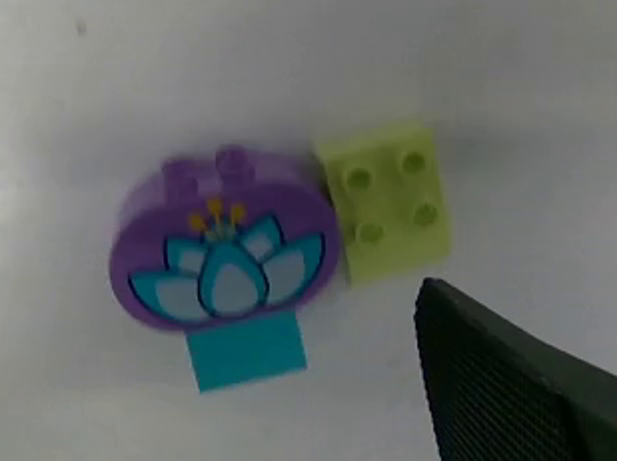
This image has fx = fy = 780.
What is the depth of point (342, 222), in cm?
22.2
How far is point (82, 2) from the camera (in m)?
0.22
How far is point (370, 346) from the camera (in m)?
0.26
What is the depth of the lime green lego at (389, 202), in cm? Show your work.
Physical size ≈ 4.2 cm
Opposite edges: (371, 133), (406, 268)
Size in pixels = √((406 − 371)² + (268 − 133)²) = 139 px
Depth = focal length × physical size ÷ size in pixels = 780 × 4.2 ÷ 139 = 23.6 cm
